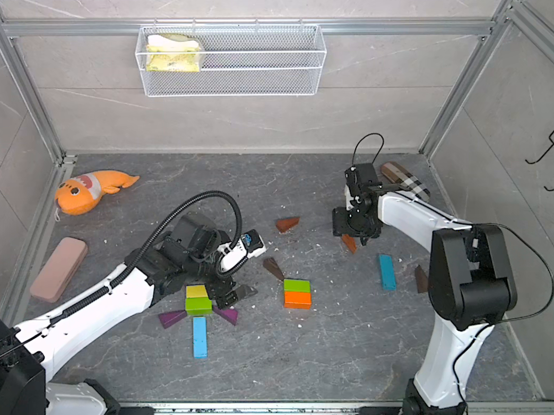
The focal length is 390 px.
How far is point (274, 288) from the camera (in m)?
0.939
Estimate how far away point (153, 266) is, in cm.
58.3
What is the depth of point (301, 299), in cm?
89.9
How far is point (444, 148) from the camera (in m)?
1.226
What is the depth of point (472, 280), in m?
0.524
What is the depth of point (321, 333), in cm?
87.3
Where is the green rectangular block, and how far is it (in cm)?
(193, 305), 88.9 cm
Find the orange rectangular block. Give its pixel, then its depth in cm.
(295, 300), 89.7 cm
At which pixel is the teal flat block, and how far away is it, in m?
(388, 267), 0.965 m
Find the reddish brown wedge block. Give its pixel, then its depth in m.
(284, 224), 1.040 m
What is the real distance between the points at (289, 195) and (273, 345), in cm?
43.0
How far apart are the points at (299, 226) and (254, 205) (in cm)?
13.7
